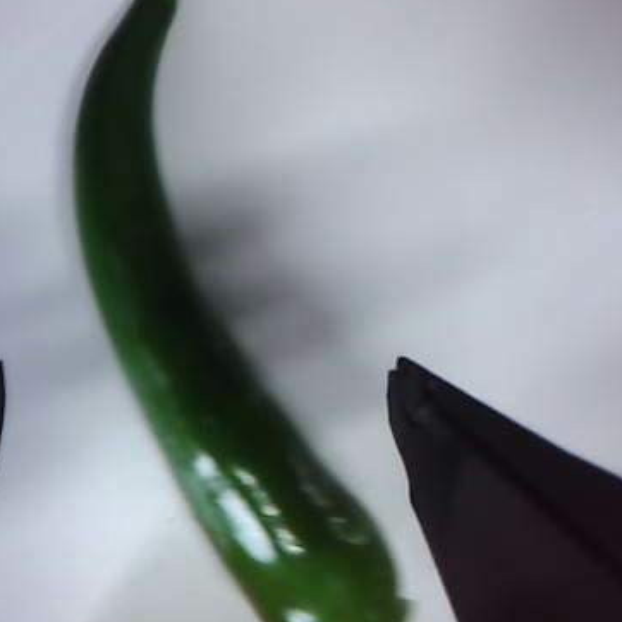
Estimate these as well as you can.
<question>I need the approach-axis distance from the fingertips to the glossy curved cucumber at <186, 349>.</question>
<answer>Approx. 3.0 centimeters</answer>
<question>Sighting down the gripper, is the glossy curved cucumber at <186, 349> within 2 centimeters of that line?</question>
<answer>Yes</answer>
